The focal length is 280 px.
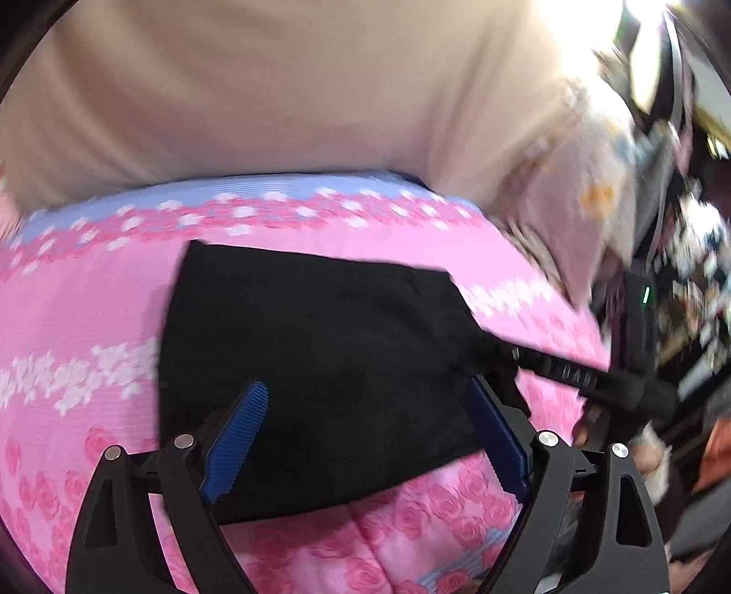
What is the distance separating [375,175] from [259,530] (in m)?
0.687

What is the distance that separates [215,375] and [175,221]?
0.309 metres

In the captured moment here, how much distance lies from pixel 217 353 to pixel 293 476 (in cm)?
10.9

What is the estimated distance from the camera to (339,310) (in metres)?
0.256

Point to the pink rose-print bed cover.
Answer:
(83, 298)

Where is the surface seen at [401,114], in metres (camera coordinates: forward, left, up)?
(0.466, -0.071, 0.382)

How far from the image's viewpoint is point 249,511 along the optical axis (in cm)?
13.8

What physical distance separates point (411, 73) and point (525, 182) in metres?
0.423

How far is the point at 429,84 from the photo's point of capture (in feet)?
1.357

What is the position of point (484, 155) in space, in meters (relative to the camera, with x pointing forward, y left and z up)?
(0.586, -0.295, 0.376)

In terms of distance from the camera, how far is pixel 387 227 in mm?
483

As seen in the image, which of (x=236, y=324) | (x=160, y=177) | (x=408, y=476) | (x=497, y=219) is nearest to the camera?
(x=408, y=476)

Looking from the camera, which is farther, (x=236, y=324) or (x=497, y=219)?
(x=497, y=219)

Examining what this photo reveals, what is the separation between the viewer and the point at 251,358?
0.669 feet

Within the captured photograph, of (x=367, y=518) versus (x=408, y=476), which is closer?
(x=367, y=518)

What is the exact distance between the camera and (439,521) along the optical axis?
6.59 inches

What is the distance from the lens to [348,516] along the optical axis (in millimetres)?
161

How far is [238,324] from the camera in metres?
0.217

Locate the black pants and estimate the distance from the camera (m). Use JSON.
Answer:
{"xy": [315, 360], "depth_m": 0.217}
